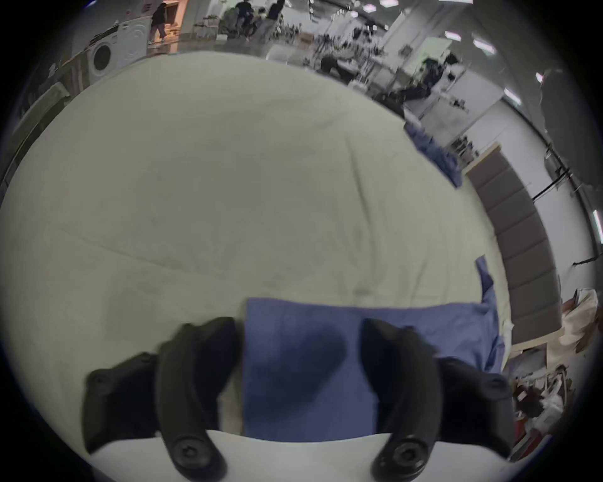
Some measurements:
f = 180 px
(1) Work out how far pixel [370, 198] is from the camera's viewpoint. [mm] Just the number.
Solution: 203
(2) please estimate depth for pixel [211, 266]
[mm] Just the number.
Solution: 109
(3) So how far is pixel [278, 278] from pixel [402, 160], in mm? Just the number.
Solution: 367
